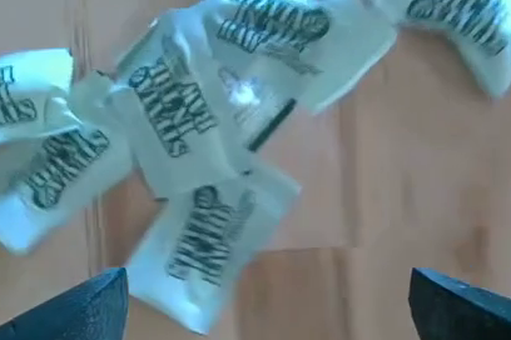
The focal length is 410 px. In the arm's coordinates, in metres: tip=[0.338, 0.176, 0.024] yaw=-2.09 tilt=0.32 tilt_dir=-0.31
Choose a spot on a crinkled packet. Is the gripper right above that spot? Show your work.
Crinkled packet: at (217, 223)
Where the gripper would land: (272, 264)
Error right in the image ≈ -0.019 m
Error up in the image ≈ 0.015 m
Image right, in the arm's axes = (cos(yaw), sin(yaw)) = (cos(-2.09), sin(-2.09)) = (-0.496, -0.868)
Image up, in the arm's axes = (-sin(yaw), cos(yaw)) = (0.868, -0.496)
Move = error right × image right + error up × image up = -0.019 × (-0.496, -0.868) + 0.015 × (0.868, -0.496) = (0.022, 0.009) m
Target = tip + move = (0.338, 0.176) + (0.022, 0.009) = (0.360, 0.185) m
Length of the move = √(0.022² + 0.009²) = 0.024 m
Lined up (within 0.02 m)? 0.024 ≥ 0.02, so no
